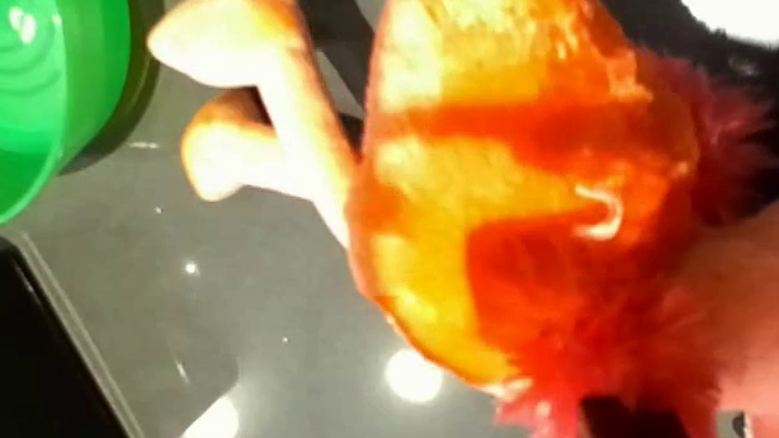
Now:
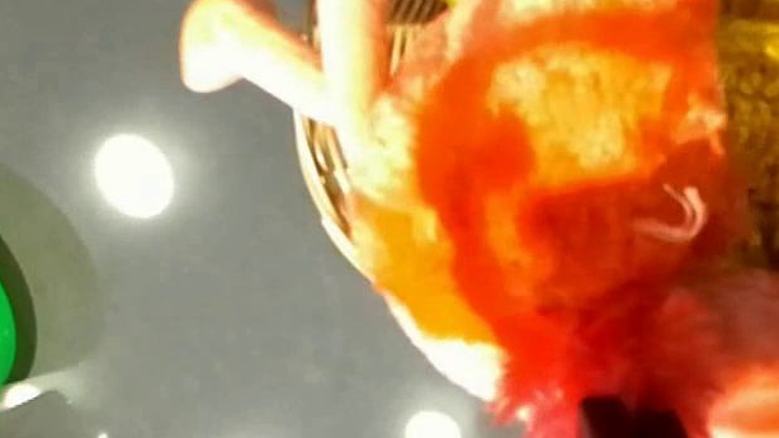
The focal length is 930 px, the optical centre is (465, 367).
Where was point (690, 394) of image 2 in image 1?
moved
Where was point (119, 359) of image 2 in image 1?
hidden
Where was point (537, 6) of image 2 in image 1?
out of view
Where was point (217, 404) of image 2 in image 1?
hidden
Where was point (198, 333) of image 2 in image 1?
hidden
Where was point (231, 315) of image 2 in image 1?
hidden
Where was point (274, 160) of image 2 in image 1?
out of view
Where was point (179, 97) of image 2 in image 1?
out of view
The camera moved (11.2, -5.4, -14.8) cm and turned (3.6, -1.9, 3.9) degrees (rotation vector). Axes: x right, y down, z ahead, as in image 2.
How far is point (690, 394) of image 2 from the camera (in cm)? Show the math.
Match in image 1: it moved, so can't triangulate
Estimated depth ≈ 16.3 cm
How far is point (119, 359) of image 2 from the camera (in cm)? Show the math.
Match in image 1: hidden, so can't triangulate
Estimated depth ≈ 42.2 cm
